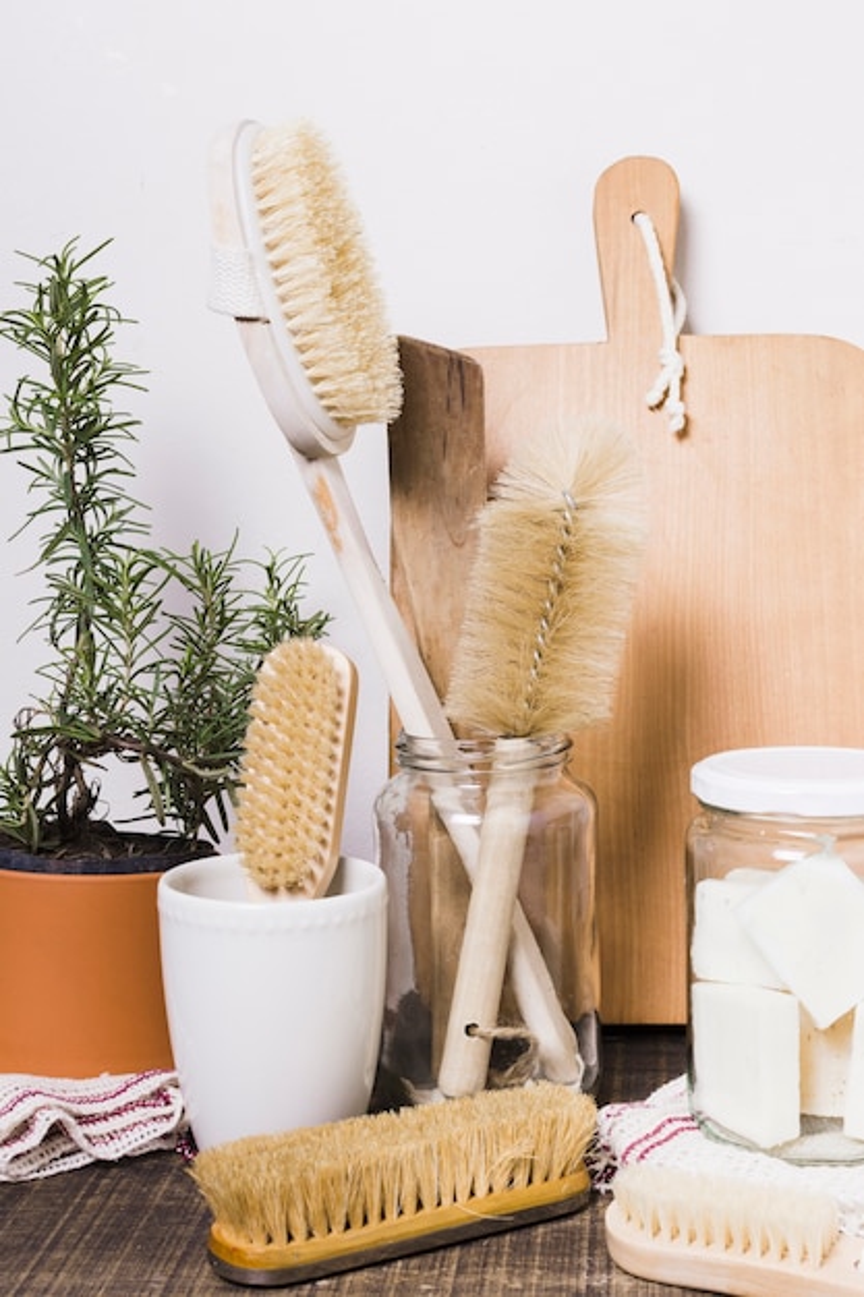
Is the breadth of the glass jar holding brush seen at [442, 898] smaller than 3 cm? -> No.
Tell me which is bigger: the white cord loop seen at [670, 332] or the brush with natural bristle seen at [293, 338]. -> The brush with natural bristle.
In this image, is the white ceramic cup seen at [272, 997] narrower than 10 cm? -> Yes.
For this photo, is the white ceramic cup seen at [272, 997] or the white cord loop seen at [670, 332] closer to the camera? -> The white ceramic cup.
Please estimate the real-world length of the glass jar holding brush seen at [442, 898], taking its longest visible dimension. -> 14.2 cm.
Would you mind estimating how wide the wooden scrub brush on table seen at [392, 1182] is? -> 5.1 cm.
